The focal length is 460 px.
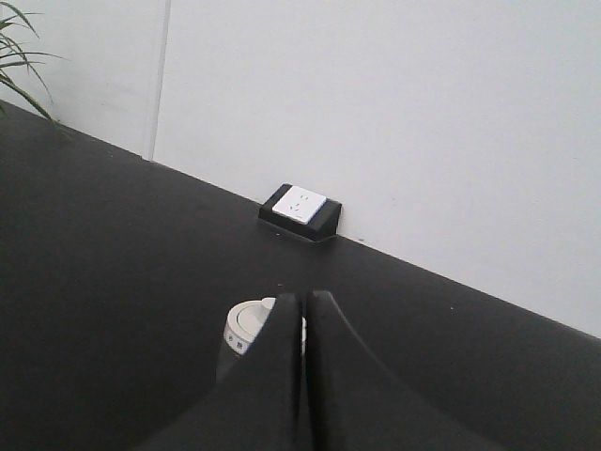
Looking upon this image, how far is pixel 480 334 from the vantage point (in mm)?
697

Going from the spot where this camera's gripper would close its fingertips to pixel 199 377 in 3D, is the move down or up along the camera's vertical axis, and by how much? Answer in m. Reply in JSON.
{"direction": "down", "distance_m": 0.143}

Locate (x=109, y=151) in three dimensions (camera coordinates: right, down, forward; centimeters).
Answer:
(-50.1, -14.9, 123.6)

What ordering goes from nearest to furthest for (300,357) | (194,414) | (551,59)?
(194,414), (300,357), (551,59)

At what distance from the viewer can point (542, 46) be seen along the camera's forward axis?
749 millimetres

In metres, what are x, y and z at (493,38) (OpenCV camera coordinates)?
(0.324, -0.284, 0.783)

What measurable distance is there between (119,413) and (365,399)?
1.340ft

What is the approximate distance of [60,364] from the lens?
0.454m

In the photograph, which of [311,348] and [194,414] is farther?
[311,348]

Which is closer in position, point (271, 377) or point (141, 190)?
point (271, 377)

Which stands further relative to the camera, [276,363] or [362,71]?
[362,71]

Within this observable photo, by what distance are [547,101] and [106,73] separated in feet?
3.586

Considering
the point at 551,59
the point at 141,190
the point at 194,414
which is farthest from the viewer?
the point at 141,190

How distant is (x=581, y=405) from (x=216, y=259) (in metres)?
0.537

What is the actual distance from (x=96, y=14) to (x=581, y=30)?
1157 mm

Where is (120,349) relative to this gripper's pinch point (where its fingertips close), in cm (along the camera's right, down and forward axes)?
(-18.8, 11.9, 37.2)

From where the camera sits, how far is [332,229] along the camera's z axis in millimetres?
970

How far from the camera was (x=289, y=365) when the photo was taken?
0.084 m

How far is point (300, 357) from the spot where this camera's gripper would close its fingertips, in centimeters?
1.6

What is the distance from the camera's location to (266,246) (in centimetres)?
83.8

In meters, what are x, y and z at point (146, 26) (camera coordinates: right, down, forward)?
(-0.385, -0.459, 1.185)

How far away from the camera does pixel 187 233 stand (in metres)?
0.823

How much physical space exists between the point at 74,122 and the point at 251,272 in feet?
3.146

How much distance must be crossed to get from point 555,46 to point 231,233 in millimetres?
623

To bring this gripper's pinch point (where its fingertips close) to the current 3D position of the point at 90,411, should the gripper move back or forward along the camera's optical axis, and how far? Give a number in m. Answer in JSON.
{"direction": "forward", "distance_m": 0.287}

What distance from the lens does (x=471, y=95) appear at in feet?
2.669

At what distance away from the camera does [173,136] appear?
120.2 cm
